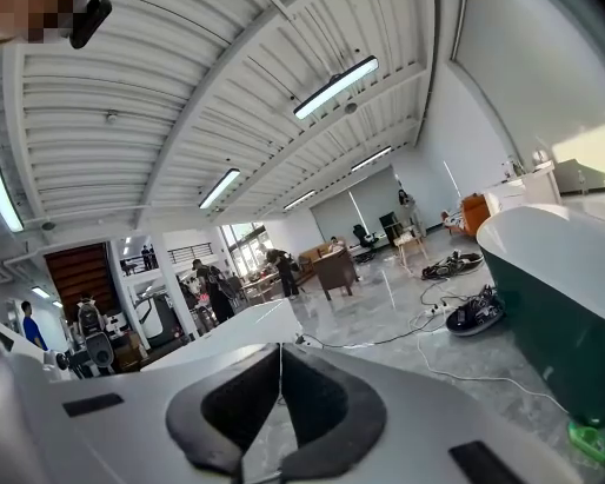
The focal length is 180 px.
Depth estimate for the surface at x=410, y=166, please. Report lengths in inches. 175.0 in
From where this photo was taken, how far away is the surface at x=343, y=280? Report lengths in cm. 294.8 cm
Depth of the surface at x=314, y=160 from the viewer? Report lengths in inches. 168.1 in
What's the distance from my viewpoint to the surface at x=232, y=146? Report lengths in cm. 252.5 cm
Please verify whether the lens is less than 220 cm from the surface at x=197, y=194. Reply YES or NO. NO
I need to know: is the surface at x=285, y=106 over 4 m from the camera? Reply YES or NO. NO
